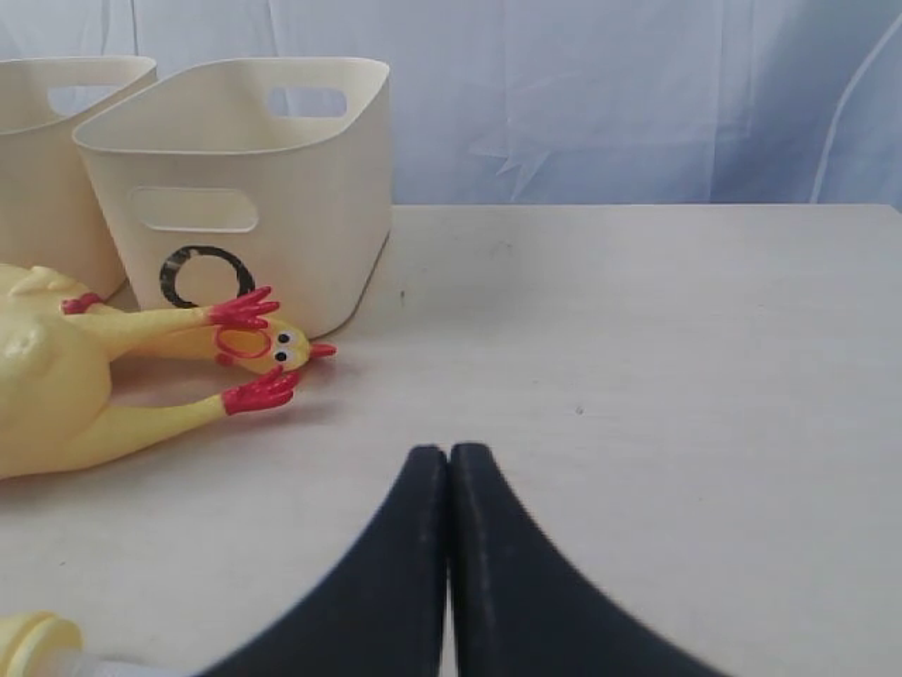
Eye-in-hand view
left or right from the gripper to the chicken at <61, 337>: Left.
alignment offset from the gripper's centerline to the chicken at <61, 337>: Left by 199 mm / down by 70 mm.
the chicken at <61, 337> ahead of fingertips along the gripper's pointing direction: 238 mm.
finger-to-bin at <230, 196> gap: 371 mm.
